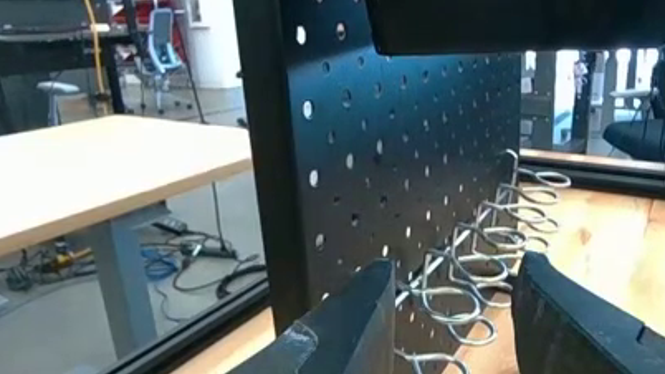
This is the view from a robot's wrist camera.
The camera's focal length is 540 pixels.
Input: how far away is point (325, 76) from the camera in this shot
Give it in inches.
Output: 8.3
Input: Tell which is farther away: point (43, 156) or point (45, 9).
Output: point (45, 9)
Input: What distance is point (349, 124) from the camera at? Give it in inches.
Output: 9.0
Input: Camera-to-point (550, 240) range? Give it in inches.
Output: 20.6
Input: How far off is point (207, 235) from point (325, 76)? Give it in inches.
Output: 96.9
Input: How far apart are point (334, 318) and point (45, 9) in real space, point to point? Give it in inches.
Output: 106.5
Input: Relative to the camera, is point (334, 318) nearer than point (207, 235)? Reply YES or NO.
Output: YES.
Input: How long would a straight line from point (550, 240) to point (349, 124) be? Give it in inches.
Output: 14.8
